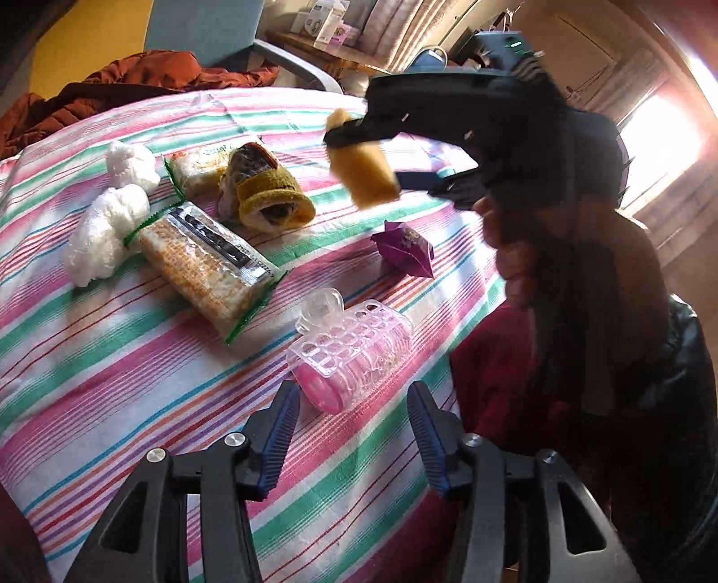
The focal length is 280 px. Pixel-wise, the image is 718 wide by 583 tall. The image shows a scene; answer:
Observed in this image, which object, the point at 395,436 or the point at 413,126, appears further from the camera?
the point at 395,436

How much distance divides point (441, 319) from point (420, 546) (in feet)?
0.58

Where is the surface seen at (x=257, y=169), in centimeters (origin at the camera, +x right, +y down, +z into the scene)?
(-6.5, -9.8, 16.3)

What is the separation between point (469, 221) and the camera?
33.5 centimetres

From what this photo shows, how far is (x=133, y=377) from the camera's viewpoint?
0.358 feet

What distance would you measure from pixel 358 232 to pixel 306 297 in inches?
3.56

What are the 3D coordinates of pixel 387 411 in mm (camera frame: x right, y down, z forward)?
(21, 62, 166)

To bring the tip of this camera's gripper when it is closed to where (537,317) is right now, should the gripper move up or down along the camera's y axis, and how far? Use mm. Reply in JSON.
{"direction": "up", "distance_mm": 33}

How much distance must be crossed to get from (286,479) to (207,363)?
0.246 ft

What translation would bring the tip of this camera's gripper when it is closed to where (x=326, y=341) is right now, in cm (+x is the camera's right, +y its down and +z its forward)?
(-1.4, -2.0, 1.4)

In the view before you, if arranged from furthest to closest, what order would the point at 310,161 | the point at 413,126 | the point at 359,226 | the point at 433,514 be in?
the point at 310,161, the point at 359,226, the point at 433,514, the point at 413,126

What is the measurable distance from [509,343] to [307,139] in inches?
12.12

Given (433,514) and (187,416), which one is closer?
(187,416)

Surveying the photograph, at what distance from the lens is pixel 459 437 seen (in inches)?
3.01

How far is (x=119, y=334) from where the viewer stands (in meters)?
0.11

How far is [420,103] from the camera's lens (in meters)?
0.09

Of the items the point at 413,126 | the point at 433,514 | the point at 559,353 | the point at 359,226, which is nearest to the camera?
the point at 559,353

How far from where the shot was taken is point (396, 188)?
188 mm

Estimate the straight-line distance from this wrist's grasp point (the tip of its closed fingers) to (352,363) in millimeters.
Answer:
11

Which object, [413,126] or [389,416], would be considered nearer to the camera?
[413,126]

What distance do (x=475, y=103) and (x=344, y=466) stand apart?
7.45 inches

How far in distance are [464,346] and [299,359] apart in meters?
0.14

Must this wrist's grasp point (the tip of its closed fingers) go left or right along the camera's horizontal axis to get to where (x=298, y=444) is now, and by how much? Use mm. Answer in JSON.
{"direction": "left", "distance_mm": 29}

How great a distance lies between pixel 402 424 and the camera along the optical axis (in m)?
0.17

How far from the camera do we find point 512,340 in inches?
6.91

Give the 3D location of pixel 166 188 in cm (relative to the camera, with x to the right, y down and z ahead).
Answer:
(-15.3, -10.2, 17.2)

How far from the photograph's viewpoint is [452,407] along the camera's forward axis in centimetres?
18.8
